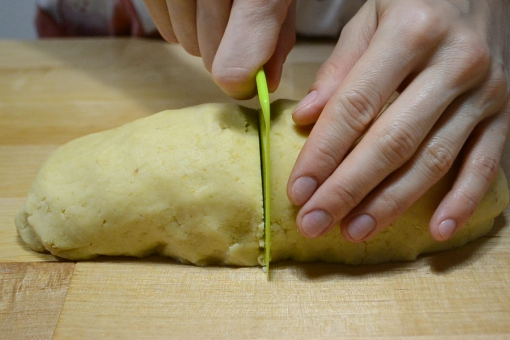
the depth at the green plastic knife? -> 14.9 inches.
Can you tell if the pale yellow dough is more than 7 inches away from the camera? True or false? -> True.
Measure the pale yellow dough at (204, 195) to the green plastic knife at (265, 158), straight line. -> 1.5 inches.
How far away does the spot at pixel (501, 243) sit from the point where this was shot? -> 16.4 inches.
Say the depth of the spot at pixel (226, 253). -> 15.8 inches.
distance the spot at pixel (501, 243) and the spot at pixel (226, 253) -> 5.9 inches.
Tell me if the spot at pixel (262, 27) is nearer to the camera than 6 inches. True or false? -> False.
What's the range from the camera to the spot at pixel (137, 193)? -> 15.4 inches.
